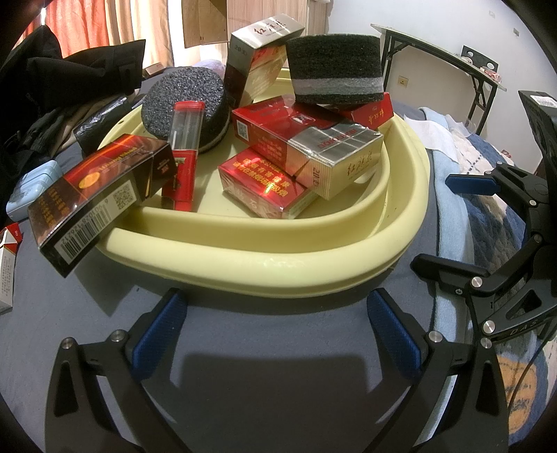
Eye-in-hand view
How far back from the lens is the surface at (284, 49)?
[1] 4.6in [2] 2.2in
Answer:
[1] 4.6in
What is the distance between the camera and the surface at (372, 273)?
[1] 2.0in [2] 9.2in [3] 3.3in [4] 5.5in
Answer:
[3] 3.3in
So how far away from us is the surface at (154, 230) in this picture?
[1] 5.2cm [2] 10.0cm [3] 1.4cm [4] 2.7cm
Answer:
[2] 10.0cm
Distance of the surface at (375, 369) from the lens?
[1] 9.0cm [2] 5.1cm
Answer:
[1] 9.0cm
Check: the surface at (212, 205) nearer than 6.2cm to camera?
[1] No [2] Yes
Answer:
[1] No
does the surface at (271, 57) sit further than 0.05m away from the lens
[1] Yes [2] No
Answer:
[1] Yes
